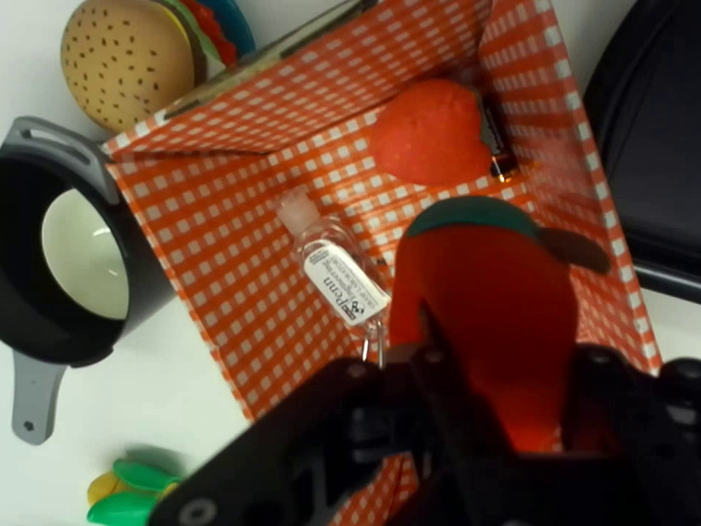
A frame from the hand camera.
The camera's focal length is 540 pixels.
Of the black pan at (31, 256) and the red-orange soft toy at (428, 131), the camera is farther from the black pan.
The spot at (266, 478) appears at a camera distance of 90 millimetres.
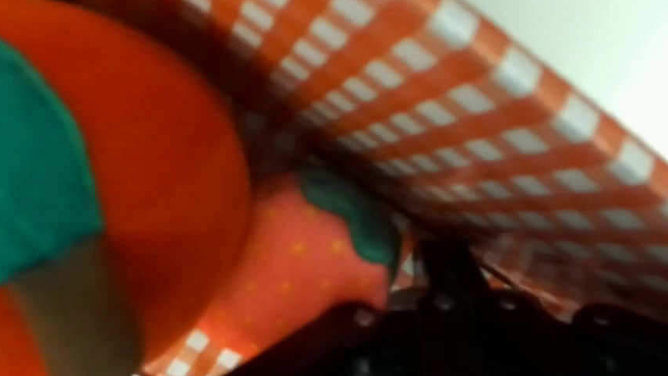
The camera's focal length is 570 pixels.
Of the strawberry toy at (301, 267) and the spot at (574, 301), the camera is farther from the spot at (574, 301).
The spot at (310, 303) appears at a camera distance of 133 millimetres.
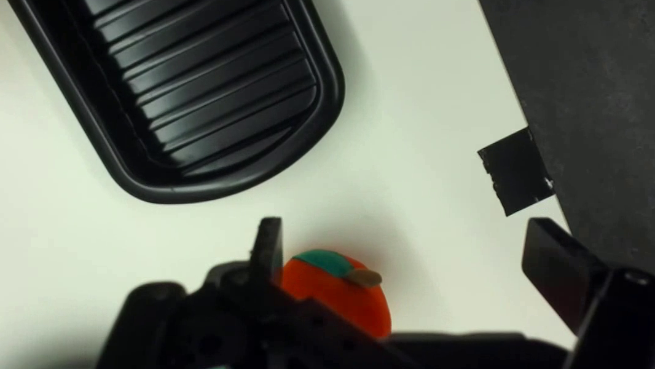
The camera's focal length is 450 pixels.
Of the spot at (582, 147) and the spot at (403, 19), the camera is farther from the spot at (582, 147).
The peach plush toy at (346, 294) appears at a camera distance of 258 millimetres.
